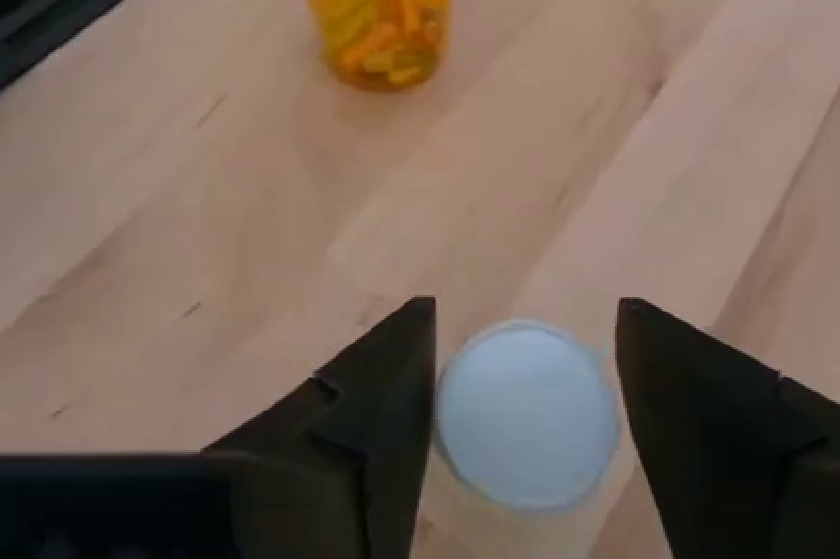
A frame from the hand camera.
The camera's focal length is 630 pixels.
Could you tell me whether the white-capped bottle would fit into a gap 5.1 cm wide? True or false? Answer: True
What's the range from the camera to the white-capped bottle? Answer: 8.8 cm
